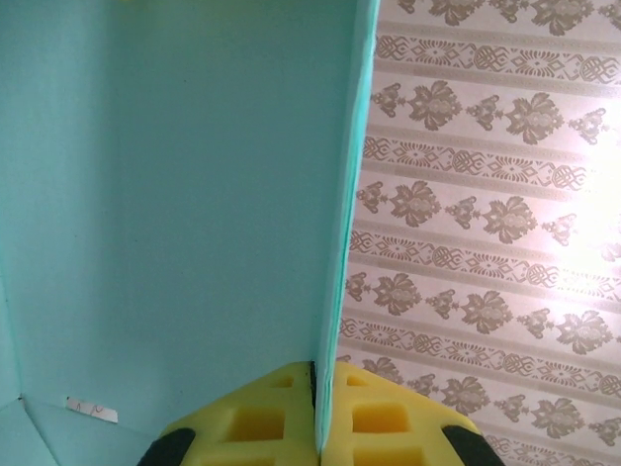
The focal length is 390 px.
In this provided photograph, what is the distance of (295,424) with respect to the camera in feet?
0.216

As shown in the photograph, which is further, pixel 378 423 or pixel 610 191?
pixel 610 191

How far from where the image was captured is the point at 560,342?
55.7 centimetres

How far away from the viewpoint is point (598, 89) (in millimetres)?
501

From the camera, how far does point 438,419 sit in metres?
0.063

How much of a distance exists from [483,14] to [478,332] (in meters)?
0.450

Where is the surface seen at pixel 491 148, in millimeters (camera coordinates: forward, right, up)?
(538, 254, 118)

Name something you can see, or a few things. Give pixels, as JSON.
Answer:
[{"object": "box", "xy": [191, 195]}]

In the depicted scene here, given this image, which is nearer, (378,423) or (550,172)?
(378,423)

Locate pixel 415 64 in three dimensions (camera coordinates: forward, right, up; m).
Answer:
(0.540, 0.148, 0.236)

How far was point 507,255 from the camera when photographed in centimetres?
55.4

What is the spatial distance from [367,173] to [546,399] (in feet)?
1.422

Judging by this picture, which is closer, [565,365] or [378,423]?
[378,423]

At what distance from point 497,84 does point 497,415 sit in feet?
1.613

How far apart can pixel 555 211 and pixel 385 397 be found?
57.0 centimetres

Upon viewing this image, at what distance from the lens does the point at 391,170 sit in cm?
56.8

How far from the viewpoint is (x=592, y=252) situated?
20.93 inches

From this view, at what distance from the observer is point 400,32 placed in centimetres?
53.7
